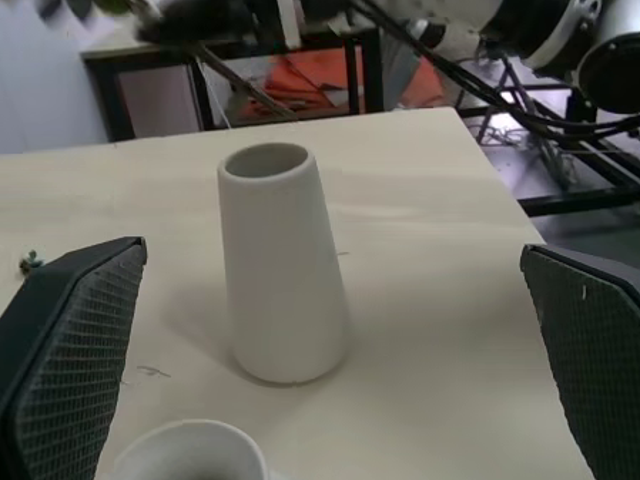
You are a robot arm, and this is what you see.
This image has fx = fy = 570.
the tall vase at (285, 287) maximum length (m) = 0.150
width (the tall vase at (285, 287)) (m) = 0.069
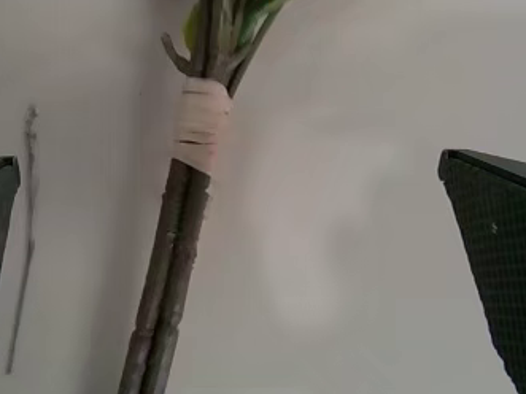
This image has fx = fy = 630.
the pale tape binding at (204, 105) maximum length (m) = 0.023
width (the pale tape binding at (204, 105)) (m) = 0.012
